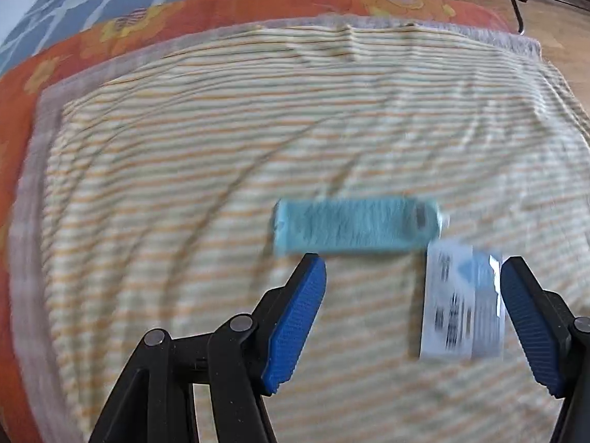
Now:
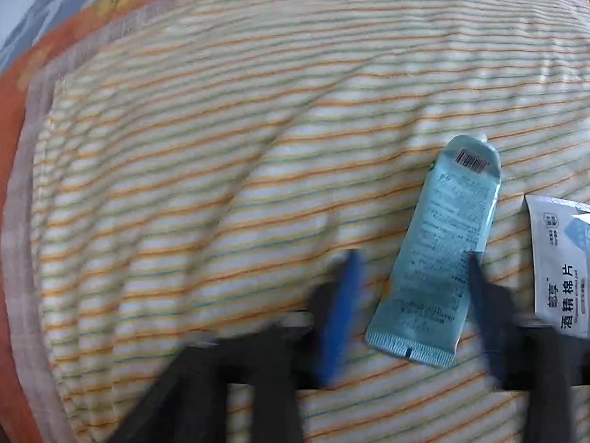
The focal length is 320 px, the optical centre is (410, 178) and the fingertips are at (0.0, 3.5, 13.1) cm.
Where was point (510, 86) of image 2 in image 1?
[432, 147]
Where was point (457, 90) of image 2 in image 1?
[384, 150]
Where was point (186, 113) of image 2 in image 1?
[175, 154]
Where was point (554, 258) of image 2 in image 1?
[444, 290]
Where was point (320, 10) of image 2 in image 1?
[285, 73]
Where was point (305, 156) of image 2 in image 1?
[259, 198]
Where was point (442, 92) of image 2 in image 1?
[371, 152]
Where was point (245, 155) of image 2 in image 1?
[217, 192]
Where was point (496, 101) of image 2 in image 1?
[416, 160]
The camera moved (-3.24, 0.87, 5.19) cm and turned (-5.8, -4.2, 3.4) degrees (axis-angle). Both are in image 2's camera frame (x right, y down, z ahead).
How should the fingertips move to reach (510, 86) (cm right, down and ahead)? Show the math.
Same point in image 1: (432, 147)
Lens distortion: too large to triangulate
Estimated depth ≈ 19.9 cm
Right of the camera ≈ 6.7 cm
Down from the camera ≈ -6.1 cm
From the fingertips = (right, down, depth) - fingertips = (6.7, -6.1, 19.9) - (0.0, 3.5, 13.1) = (6.7, -9.6, 6.8) cm
Would the fingertips close on that exact spot? no
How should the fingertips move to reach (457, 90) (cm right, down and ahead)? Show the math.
Same point in image 1: (384, 150)
Lens distortion: small
With the camera's turn undone = (384, 150) rotated by (5.8, 4.2, -3.4) degrees = (405, 118)
Parallax in x = 405 - 457 = -52 px
Pixels from centre = 405 - 410 = -5 px
Depth = (focal length · move right - pixels from centre · move ahead) / parallax = (320 · (-3.24) - (-5) · 5.19) / (-52) = (-1036.8 - (-25.95)) / (-52) = -1010.85 / (-52) = 19.4 cm
Right of the camera ≈ 3.0 cm
Down from the camera ≈ -5.5 cm
From the fingertips = (right, down, depth) - fingertips = (3.0, -5.5, 19.4) - (0.0, 3.5, 13.1) = (3.0, -9.0, 6.3) cm
Would the fingertips close on that exact spot? no
